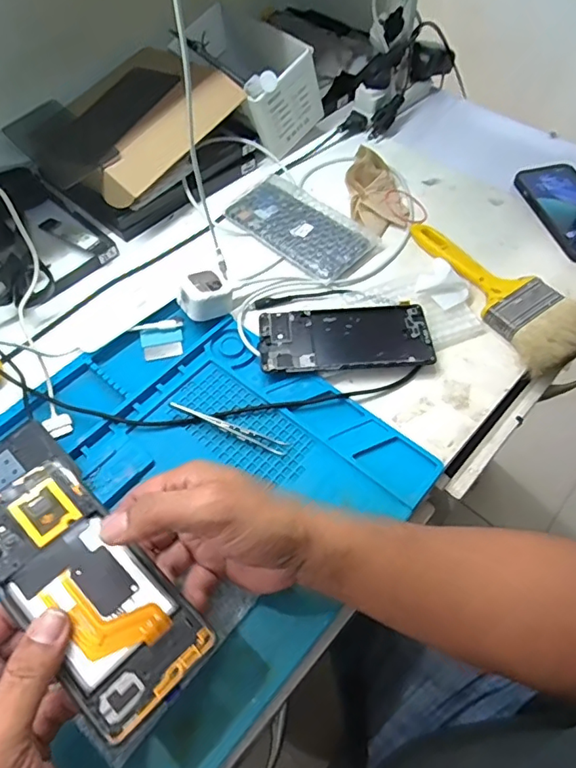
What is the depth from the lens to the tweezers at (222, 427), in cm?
44.6
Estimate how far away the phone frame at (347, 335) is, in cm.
49.6
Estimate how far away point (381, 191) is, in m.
0.581
